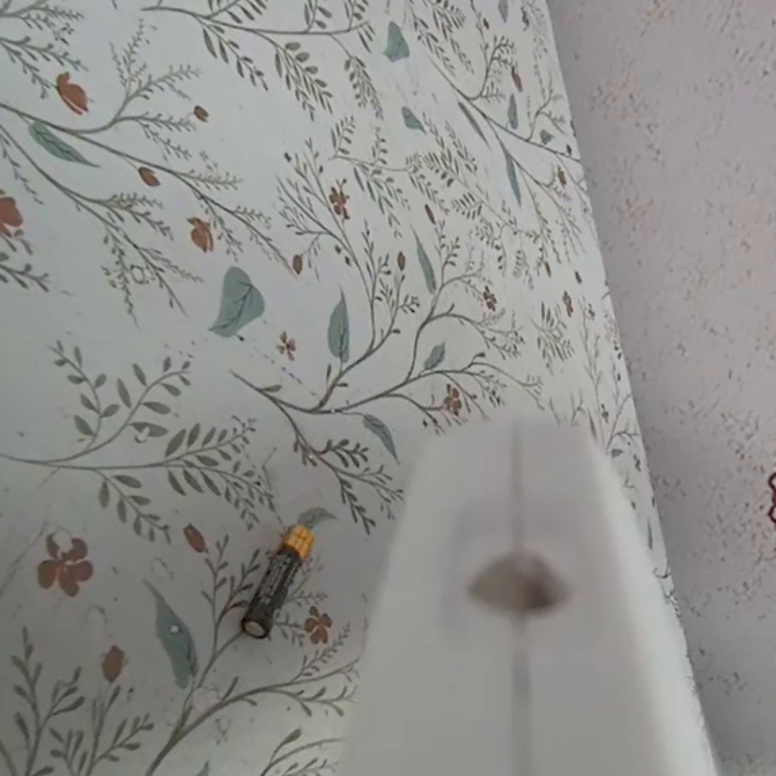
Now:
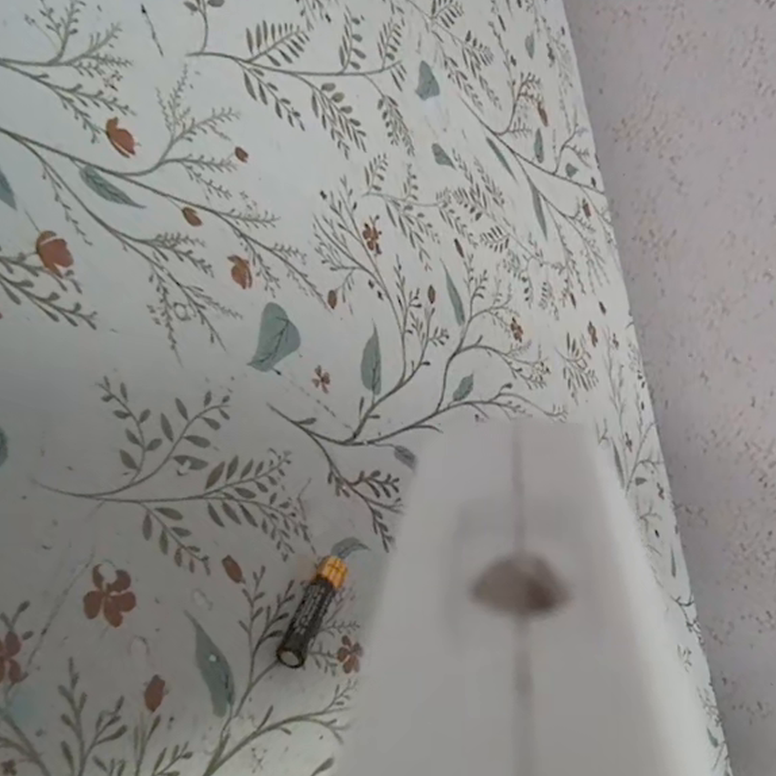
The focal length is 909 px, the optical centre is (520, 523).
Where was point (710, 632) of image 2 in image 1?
[687, 604]
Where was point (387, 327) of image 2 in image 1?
[355, 294]
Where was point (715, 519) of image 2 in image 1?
[693, 491]
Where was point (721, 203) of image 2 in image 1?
[698, 172]
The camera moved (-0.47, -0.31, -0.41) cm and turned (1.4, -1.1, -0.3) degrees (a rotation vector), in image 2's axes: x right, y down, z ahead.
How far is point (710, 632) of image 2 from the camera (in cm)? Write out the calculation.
In image 1: (687, 604)
Lens distortion: small
Without the rotation = (687, 604) rotated by (-1.4, 1.1, 0.3) degrees = (705, 628)
Parallax in x = 705 - 710 = -5 px, too small to triangulate
Estimated depth ≈ 79.3 cm
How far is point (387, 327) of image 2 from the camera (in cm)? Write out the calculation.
In image 1: (355, 294)
Lens distortion: small, but non-square pixels can throw off triangulation
Estimated depth ≈ 41.0 cm
